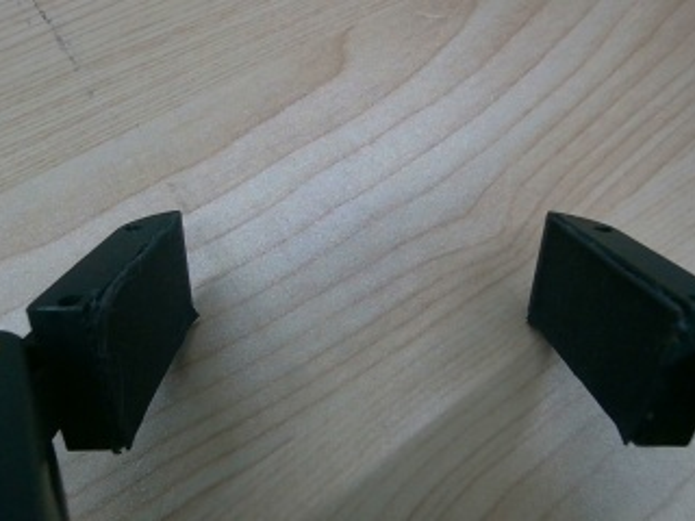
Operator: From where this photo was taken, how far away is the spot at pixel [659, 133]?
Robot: 131 millimeters
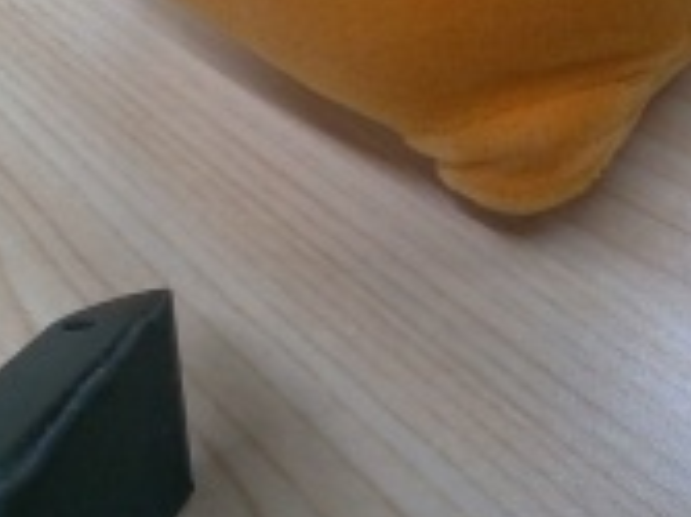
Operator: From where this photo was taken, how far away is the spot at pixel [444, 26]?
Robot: 86 millimeters
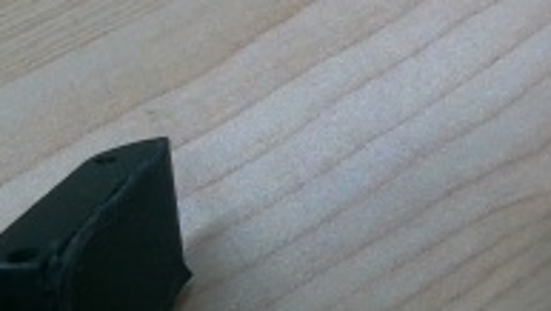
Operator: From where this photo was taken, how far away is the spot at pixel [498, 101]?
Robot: 116 millimeters
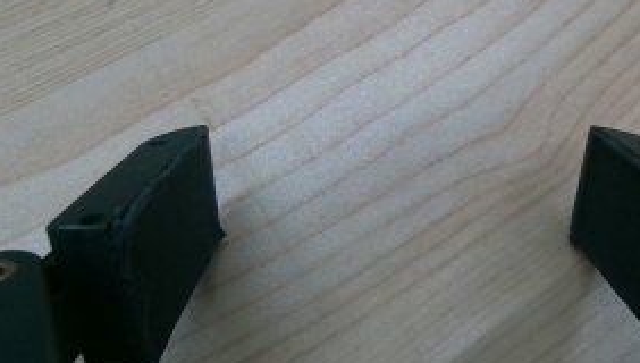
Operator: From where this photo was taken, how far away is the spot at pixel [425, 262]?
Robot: 102 millimeters
